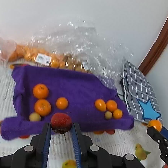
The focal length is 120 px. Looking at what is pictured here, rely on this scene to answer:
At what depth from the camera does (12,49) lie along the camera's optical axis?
34.8 centimetres

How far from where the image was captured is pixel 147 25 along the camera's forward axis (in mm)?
543

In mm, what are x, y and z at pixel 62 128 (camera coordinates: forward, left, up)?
(103, 19, -41)

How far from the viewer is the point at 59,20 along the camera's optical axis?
43.3cm

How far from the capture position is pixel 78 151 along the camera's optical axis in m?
0.070

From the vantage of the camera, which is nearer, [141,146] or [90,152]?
[90,152]

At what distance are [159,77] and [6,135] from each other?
2.648 ft

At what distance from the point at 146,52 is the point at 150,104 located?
36.0cm

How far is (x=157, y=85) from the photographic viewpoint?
657 mm

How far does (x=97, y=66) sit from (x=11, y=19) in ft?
1.325

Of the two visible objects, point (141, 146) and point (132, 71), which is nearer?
point (141, 146)

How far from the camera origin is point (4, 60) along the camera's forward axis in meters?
0.323

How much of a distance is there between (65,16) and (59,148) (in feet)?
1.543

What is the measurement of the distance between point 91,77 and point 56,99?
6.97 inches

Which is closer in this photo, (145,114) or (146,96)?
(145,114)

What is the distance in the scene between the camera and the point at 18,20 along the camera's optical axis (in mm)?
373

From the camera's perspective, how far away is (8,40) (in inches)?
15.07

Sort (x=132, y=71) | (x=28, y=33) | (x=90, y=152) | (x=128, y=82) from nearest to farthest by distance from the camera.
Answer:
1. (x=90, y=152)
2. (x=28, y=33)
3. (x=128, y=82)
4. (x=132, y=71)

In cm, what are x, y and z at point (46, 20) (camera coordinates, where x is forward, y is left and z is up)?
(41.6, 13.9, 26.6)

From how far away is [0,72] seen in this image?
1.026ft

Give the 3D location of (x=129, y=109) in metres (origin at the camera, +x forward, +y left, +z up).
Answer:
(0.412, -0.173, -0.091)

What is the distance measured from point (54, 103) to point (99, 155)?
0.868ft

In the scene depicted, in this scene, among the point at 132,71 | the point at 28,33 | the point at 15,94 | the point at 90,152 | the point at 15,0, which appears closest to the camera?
the point at 90,152
